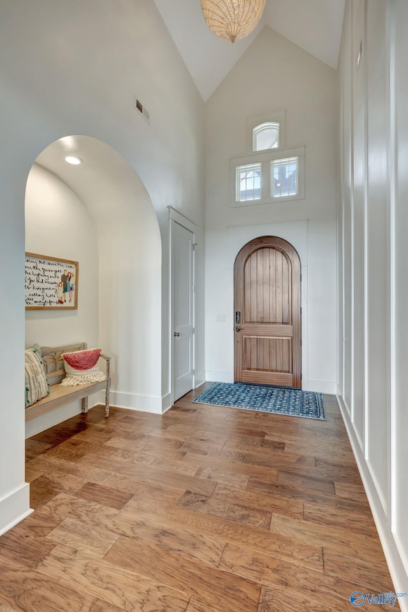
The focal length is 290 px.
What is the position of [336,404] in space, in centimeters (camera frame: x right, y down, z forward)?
(179, 133, 387)

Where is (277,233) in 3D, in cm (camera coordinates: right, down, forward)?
(120, -118, 469)

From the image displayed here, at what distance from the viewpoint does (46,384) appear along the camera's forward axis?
2699mm

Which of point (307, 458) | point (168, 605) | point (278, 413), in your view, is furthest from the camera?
point (278, 413)

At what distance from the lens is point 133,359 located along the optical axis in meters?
3.67

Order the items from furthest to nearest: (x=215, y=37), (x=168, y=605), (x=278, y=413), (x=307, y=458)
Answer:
(x=215, y=37) > (x=278, y=413) > (x=307, y=458) > (x=168, y=605)

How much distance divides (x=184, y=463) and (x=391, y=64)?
116 inches

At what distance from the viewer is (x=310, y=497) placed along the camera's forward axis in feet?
6.57

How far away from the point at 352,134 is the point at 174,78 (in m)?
2.61

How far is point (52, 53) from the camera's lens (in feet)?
6.82

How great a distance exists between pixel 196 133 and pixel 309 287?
3.14 m

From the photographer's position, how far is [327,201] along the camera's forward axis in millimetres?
4457

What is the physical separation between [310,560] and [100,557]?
3.64 feet

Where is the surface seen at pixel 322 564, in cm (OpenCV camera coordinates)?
(61, 134, 149)

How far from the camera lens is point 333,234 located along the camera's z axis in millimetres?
4395

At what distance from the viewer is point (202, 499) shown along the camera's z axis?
1989 mm

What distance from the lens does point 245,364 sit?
489cm

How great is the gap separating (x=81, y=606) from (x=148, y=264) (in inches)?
116

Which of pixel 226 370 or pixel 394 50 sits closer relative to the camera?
pixel 394 50

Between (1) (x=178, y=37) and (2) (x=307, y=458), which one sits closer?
(2) (x=307, y=458)

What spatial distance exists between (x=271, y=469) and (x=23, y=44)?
351 cm

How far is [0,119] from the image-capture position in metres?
1.71

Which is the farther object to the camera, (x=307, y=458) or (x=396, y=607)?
(x=307, y=458)
